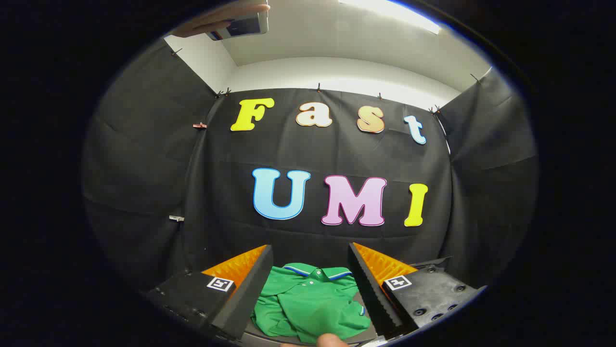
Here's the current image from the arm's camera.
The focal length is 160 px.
between the spot at pixel 194,198 and the spot at pixel 344,73 which is further from camera the spot at pixel 344,73
Which of these two is further from the camera: the spot at pixel 311,184, the spot at pixel 352,80? the spot at pixel 352,80
Can you tell how far the spot at pixel 239,85 is from the camera? about 99.5 cm
How far is it from the spot at pixel 352,80 over to the spot at pixel 239,85? about 94.6 cm
